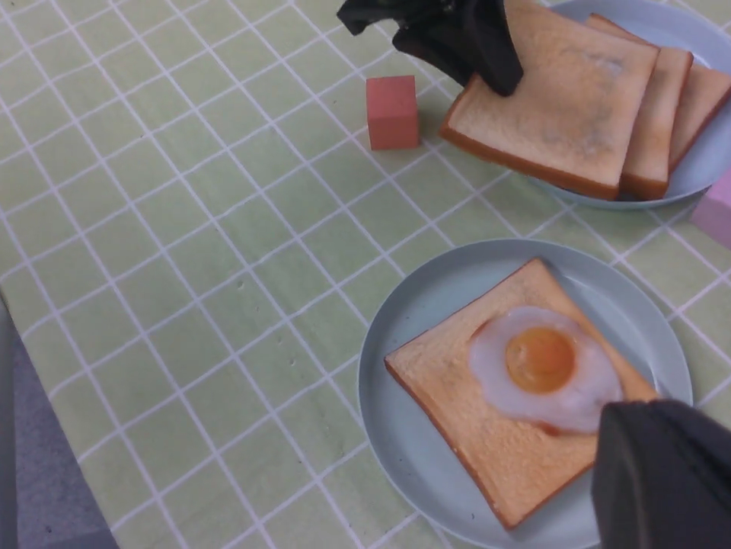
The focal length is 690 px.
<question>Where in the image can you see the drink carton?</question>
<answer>There isn't a drink carton in this view.</answer>
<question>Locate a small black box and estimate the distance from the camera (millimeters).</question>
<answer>I can't find the small black box in this picture.</answer>
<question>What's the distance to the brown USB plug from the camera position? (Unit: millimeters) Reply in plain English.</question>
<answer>I can't answer that: there isn't a brown USB plug in the photo.</answer>
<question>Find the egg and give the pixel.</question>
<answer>[544, 366]</answer>
